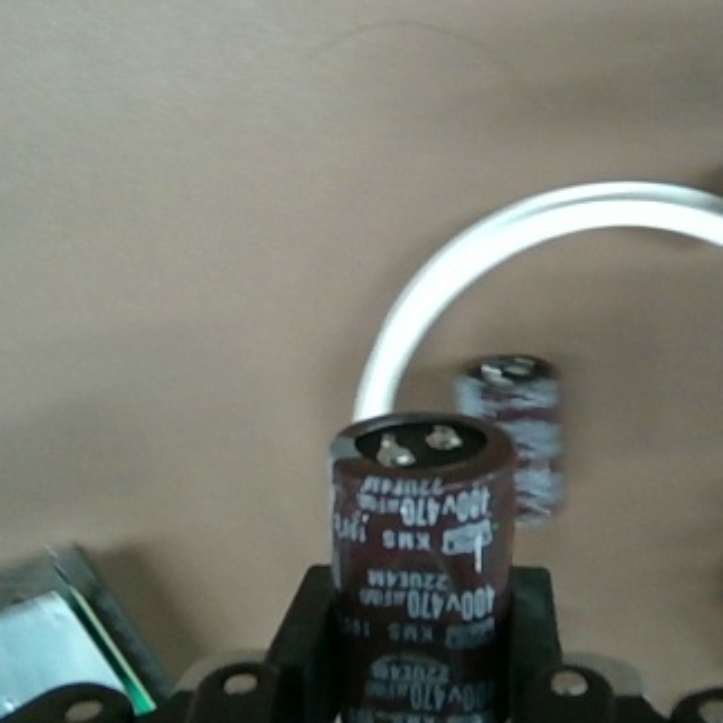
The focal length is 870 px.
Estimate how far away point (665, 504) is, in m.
0.298
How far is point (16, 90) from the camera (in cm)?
25.4
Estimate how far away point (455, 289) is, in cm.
25.0
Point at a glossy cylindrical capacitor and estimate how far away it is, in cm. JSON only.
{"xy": [421, 556], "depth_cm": 12.6}
